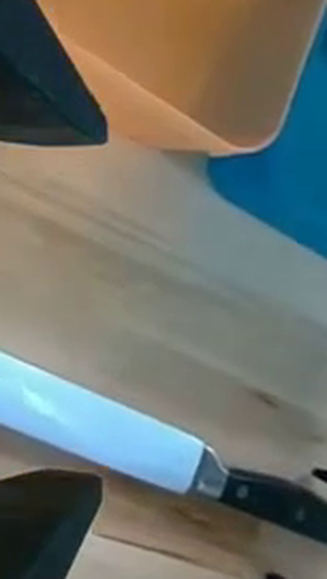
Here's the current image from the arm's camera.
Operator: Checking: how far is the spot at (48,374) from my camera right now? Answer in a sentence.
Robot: It's 29.1 cm away.
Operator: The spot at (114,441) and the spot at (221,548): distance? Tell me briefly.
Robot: Looks like 8.5 cm.
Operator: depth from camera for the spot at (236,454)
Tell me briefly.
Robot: Maybe 34.3 cm.
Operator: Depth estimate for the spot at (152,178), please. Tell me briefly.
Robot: Depth: 31.3 cm.
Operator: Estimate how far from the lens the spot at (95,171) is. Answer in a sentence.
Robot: It's about 29.9 cm away.
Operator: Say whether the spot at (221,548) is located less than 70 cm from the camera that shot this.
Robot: yes
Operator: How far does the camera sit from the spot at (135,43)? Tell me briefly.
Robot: Roughly 30.3 cm.
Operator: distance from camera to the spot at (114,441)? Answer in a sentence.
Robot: The depth is 30.6 cm.
